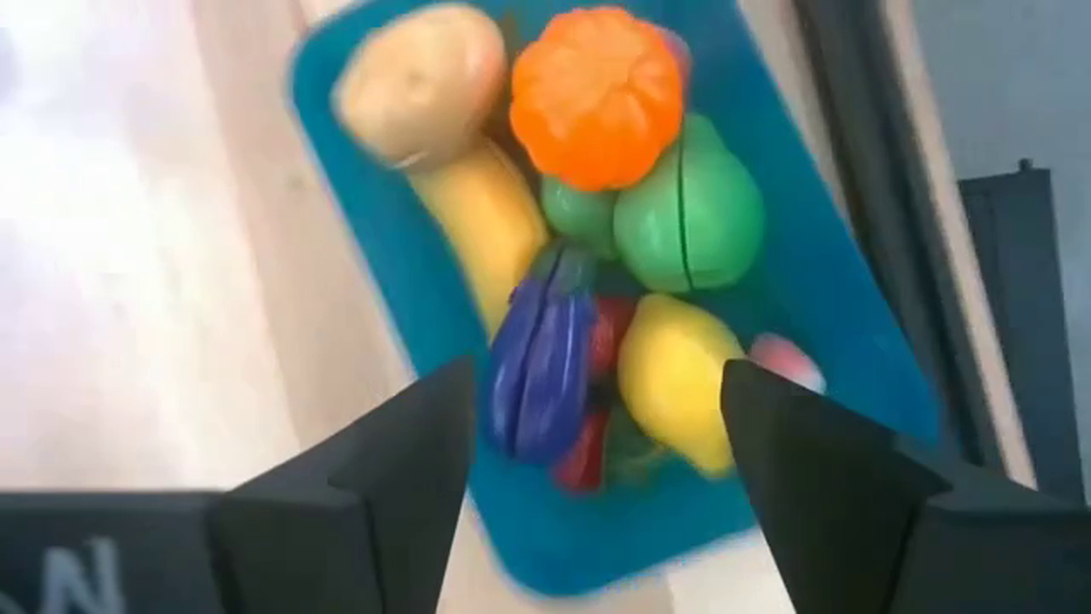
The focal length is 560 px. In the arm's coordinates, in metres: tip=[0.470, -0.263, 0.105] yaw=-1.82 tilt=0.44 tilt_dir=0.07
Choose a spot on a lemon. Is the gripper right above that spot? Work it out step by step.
Lemon: at (684, 384)
Going straight down, the gripper lands at: (608, 373)
Offset right in the picture ≈ 0.022 m
Offset up in the picture ≈ -0.002 m
Picture right, in the arm's axes = (cos(yaw), sin(yaw)) = (cos(-1.82), sin(-1.82)) = (-0.247, -0.969)
Picture up, in the arm's axes = (-sin(yaw), cos(yaw)) = (0.969, -0.247)
Move = offset right × picture right + offset up × picture up = 0.022 × (-0.247, -0.969) + (-0.002) × (0.969, -0.247) = (-0.007, -0.021) m
Target = tip + move = (0.470, -0.263) + (-0.007, -0.021) = (0.463, -0.284) m
Length of the move = √((-0.007)² + (-0.021)²) = 0.022 m
Lined up (within 0.02 m)? 0.022 ≥ 0.02, so no
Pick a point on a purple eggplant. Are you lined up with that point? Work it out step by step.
Purple eggplant: at (544, 357)
Going straight down, the gripper lands at: (608, 373)
Offset right in the picture ≈ -0.019 m
Offset up in the picture ≈ 0.006 m
Picture right, in the arm's axes = (cos(yaw), sin(yaw)) = (cos(-1.82), sin(-1.82)) = (-0.247, -0.969)
Picture up, in the arm's axes = (-sin(yaw), cos(yaw)) = (0.969, -0.247)
Move = offset right × picture right + offset up × picture up = -0.019 × (-0.247, -0.969) + 0.006 × (0.969, -0.247) = (0.011, 0.017) m
Target = tip + move = (0.470, -0.263) + (0.011, 0.017) = (0.481, -0.246) m
Length of the move = √(0.011² + 0.017²) = 0.02025 m
Lined up (within 0.02 m)? 0.02025 ≥ 0.02, so no
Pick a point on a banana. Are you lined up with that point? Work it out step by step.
Banana: at (486, 215)
Going straight down, the gripper lands at: (608, 373)
Offset right in the picture ≈ -0.041 m
Offset up in the picture ≈ 0.052 m
Picture right, in the arm's axes = (cos(yaw), sin(yaw)) = (cos(-1.82), sin(-1.82)) = (-0.247, -0.969)
Picture up, in the arm's axes = (-sin(yaw), cos(yaw)) = (0.969, -0.247)
Move = offset right × picture right + offset up × picture up = -0.041 × (-0.247, -0.969) + 0.052 × (0.969, -0.247) = (0.061, 0.027) m
Target = tip + move = (0.470, -0.263) + (0.061, 0.027) = (0.531, -0.236) m
Length of the move = √(0.061² + 0.027²) = 0.067 m
Lined up (within 0.02 m)? 0.067 ≥ 0.02, so no
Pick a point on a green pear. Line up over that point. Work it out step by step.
Green pear: at (692, 215)
Going straight down, the gripper lands at: (608, 373)
Offset right in the picture ≈ 0.025 m
Offset up in the picture ≈ 0.049 m
Picture right, in the arm's axes = (cos(yaw), sin(yaw)) = (cos(-1.82), sin(-1.82)) = (-0.247, -0.969)
Picture up, in the arm's axes = (-sin(yaw), cos(yaw)) = (0.969, -0.247)
Move = offset right × picture right + offset up × picture up = 0.025 × (-0.247, -0.969) + 0.049 × (0.969, -0.247) = (0.041, -0.036) m
Target = tip + move = (0.470, -0.263) + (0.041, -0.036) = (0.511, -0.299) m
Length of the move = √(0.041² + (-0.036)²) = 0.055 m
Lined up already (within 0.02 m)? 0.055 ≥ 0.02, so no
